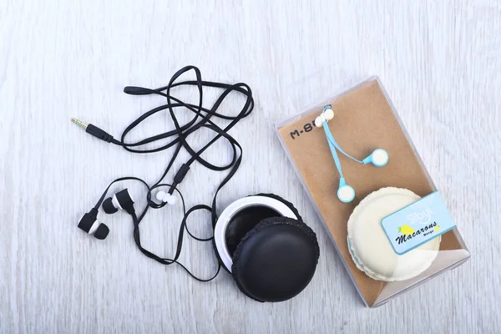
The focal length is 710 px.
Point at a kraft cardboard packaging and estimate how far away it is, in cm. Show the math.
Position in the image: (361, 139)
Edges: (327, 98), (414, 285)
Apparent size = sqrt((414 - 327)^2 + (285 - 98)^2) = 206 px
Actual size: about 14.4 cm
Distance from the camera = focal length * actual size / apparent size = 710 * 14.4 / 206 = 49.6 cm
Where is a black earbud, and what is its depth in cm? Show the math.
Position in the image: (93, 225)
Edges: (83, 215), (105, 237)
Apparent size = sqrt((105 - 83)^2 + (237 - 215)^2) = 31 px
Actual size: about 2.1 cm
Distance from the camera = focal length * actual size / apparent size = 710 * 2.1 / 31 = 48.1 cm
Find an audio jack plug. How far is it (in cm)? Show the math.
Position in the image: (93, 130)
Edges: (71, 118), (112, 139)
Apparent size = sqrt((112 - 71)^2 + (139 - 118)^2) = 46 px
Actual size: about 3.2 cm
Distance from the camera = focal length * actual size / apparent size = 710 * 3.2 / 46 = 49.4 cm
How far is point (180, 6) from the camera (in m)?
0.510
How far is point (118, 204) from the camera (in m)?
0.487
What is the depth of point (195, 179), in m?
0.505
